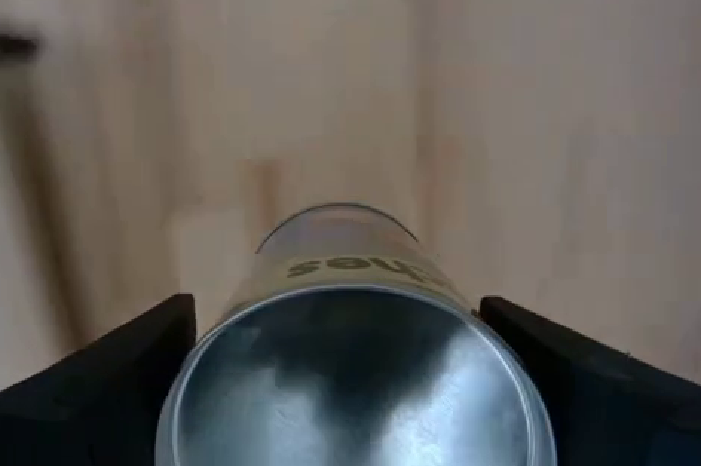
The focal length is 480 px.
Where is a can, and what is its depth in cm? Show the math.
Location: (352, 398)
Endpoints: (192, 353), (511, 353)
Span in the image = 511 - 192 = 319 px
Physical span ~ 5.4 cm
Depth = focal length * physical span / span in the image = 480 * 5.4 / 319 = 8.1 cm
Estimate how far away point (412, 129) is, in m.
0.231
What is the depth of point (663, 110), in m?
0.212
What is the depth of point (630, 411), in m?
0.065
